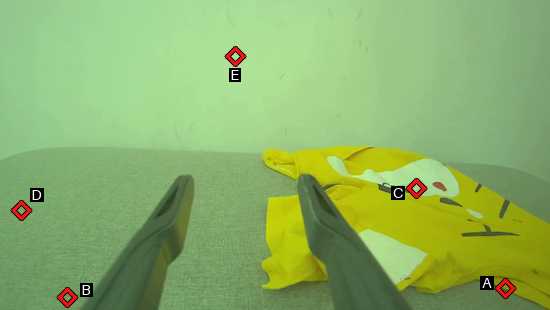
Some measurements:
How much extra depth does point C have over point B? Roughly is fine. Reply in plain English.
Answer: 20 centimeters behind.
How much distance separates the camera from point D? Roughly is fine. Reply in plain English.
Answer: That's 27 centimeters.
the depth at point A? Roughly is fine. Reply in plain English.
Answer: Its depth is about 25 centimeters.
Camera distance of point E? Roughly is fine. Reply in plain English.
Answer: 52 centimeters, roughly.
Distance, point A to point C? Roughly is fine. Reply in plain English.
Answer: roughly 16 centimeters
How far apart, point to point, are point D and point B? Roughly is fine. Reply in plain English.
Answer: Best guess: 16 centimeters.
